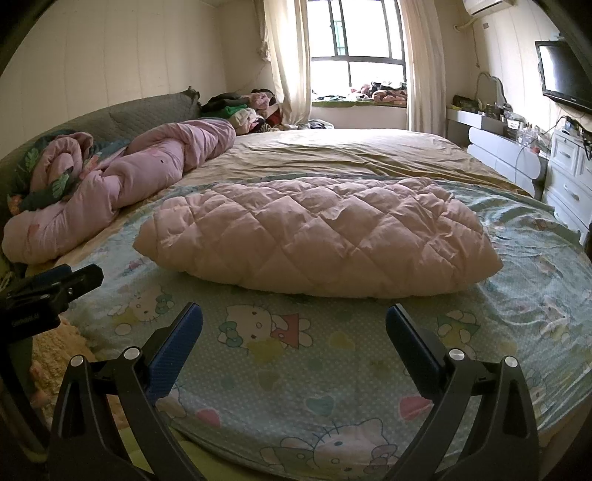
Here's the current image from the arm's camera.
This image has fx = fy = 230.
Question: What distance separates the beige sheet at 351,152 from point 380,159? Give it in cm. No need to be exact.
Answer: 16 centimeters

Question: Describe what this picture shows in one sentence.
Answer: A two-jawed gripper reaches over a large bed with a folded pink quilted item on it, in a bedroom with heaped bedding and clothes, a window, white drawers and a wall-mounted screen.

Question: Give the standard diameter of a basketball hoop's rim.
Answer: 18 inches (about 46 cm)

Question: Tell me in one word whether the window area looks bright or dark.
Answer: Bright

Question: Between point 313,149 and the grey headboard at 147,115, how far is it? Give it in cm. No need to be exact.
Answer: 140 centimeters

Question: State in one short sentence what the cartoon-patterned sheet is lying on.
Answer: It is lying on the bed.

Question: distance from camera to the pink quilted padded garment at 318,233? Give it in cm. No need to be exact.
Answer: 29 centimeters

